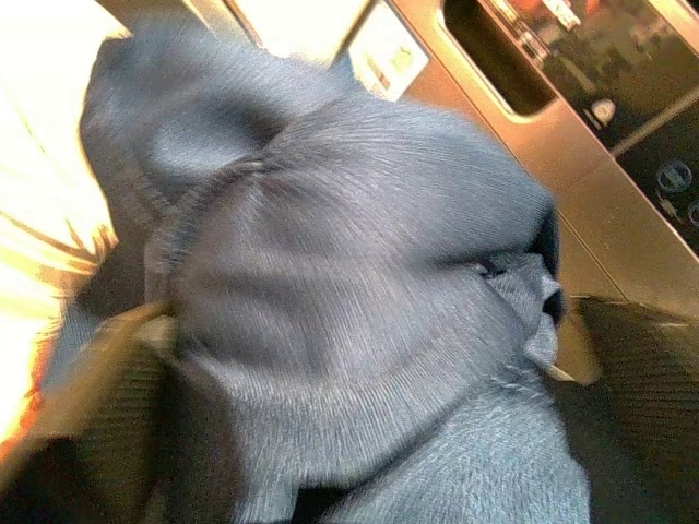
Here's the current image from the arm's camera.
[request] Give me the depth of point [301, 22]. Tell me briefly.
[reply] From where the picture was taken, point [301, 22] is about 31.4 centimetres away.
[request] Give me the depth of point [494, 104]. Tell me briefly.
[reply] From where the picture was taken, point [494, 104] is about 26.5 centimetres away.
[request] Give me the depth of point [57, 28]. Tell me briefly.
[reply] From where the picture was taken, point [57, 28] is about 26.6 centimetres away.
